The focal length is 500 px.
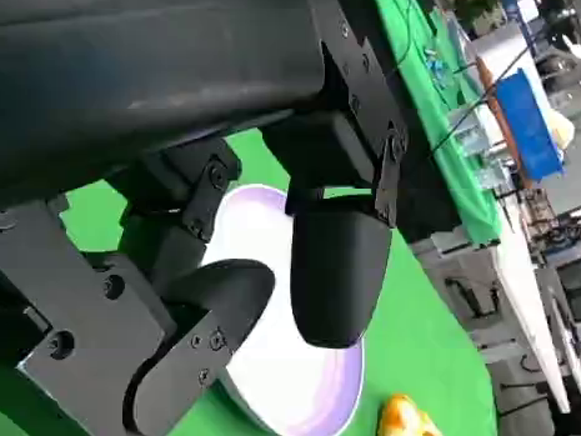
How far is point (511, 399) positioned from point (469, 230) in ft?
7.723

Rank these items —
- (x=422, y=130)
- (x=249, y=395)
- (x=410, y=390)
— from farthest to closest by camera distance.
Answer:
1. (x=422, y=130)
2. (x=410, y=390)
3. (x=249, y=395)

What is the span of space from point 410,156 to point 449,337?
1.303 feet

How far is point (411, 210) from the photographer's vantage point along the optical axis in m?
1.040

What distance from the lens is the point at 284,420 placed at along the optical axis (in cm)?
33.4

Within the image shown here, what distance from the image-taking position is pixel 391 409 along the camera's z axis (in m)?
0.445

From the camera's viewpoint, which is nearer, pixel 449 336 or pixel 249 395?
pixel 249 395

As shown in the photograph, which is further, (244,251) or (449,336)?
(449,336)

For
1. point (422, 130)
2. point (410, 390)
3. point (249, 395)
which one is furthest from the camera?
point (422, 130)

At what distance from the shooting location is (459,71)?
4.115 ft

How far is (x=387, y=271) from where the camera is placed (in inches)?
24.39

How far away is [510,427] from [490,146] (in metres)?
2.469

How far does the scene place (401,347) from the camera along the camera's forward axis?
0.563m

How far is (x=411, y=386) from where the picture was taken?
54.6cm

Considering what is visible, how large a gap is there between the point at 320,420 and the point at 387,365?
0.179 metres

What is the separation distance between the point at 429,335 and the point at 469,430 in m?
0.144

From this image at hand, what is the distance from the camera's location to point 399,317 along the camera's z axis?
594mm

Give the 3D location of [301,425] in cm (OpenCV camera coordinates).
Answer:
(0.8, 14.7, 34.4)

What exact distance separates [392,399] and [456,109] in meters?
0.780

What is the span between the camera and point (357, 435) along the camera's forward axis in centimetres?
41.4

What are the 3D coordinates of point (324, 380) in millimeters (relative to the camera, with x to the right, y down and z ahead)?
(28, 132, 394)

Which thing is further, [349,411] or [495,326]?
[495,326]

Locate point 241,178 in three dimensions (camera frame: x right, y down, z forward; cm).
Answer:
(-4.0, -3.3, 42.0)
